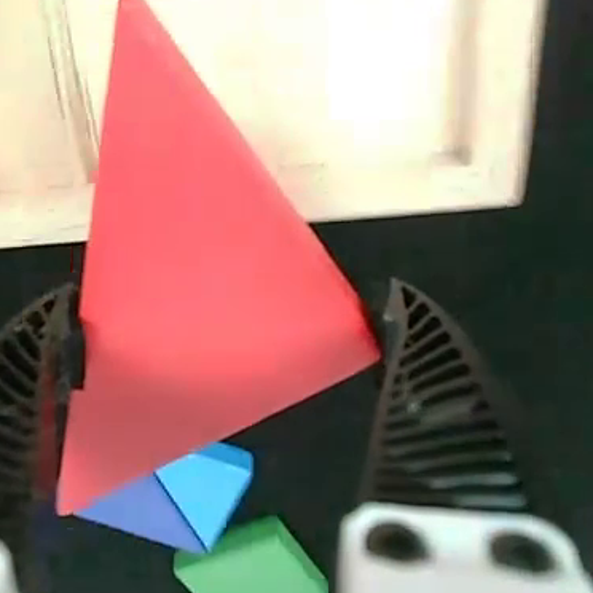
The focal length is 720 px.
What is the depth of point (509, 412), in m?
0.095
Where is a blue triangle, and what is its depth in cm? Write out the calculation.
Location: (206, 483)
Edge pixels: (181, 510), (253, 463)
Size in the image = sqrt((253 - 181)^2 + (510 - 463)^2) = 86 px
Actual size: about 2.4 cm
Depth = focal length * actual size / size in the image = 720 * 2.4 / 86 = 20.1 cm
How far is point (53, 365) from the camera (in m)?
0.107
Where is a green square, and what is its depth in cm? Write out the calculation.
Location: (255, 565)
Edge pixels: (174, 560), (310, 560)
Size in the image = 310 - 174 = 136 px
Actual size: about 4.0 cm
Depth = focal length * actual size / size in the image = 720 * 4.0 / 136 = 21.2 cm
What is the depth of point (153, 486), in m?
0.195
